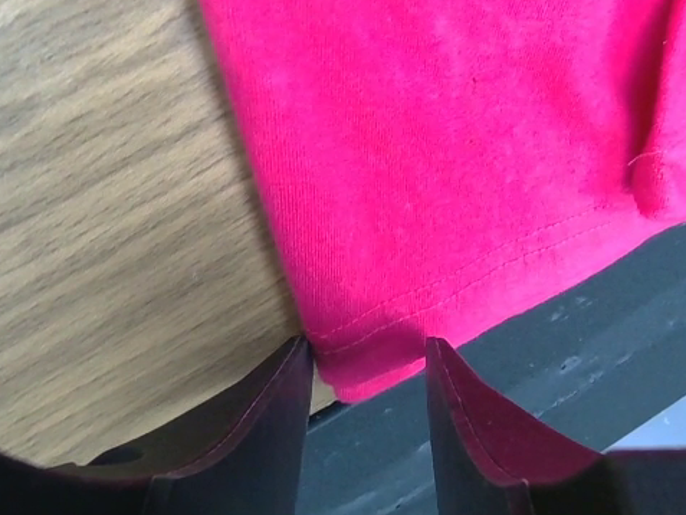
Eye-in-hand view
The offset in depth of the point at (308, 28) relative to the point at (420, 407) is -7.9 centimetres.
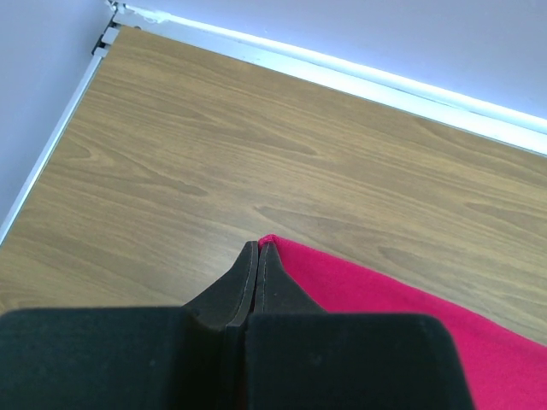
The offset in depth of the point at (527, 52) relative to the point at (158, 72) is -10.1 centimetres.
